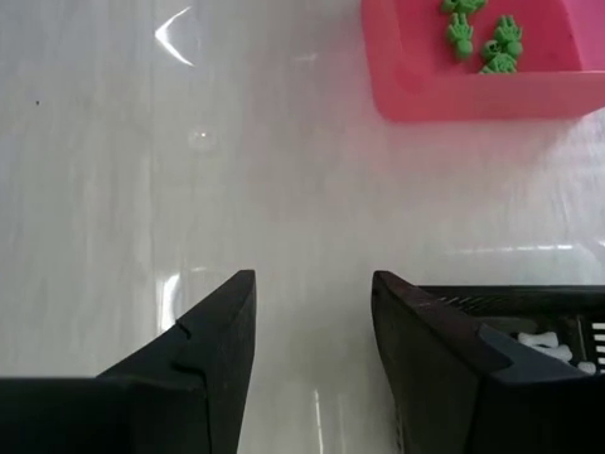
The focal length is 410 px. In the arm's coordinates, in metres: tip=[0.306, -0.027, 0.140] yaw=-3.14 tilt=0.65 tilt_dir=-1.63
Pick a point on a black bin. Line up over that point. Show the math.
Black bin: at (590, 303)
Spot straight below the gripper: (291, 326)
Error right in the picture ≈ 0.169 m
Error up in the picture ≈ 0.013 m
Picture right, in the arm's axes = (cos(yaw), sin(yaw)) = (cos(-3.14), sin(-3.14)) = (-1.000, -0.002)
Picture up, in the arm's axes = (-sin(yaw), cos(yaw)) = (0.002, -1.000)
Move = error right * picture right + error up * picture up = 0.169 * (-1.000, -0.002) + 0.013 * (0.002, -1.000) = (-0.169, -0.013) m
Target = tip + move = (0.306, -0.027) + (-0.169, -0.013) = (0.137, -0.040) m
Length of the move = sqrt((-0.169)^2 + (-0.013)^2) = 0.169 m
Lined up already (within 0.02 m)? 0.169 >= 0.02, so no
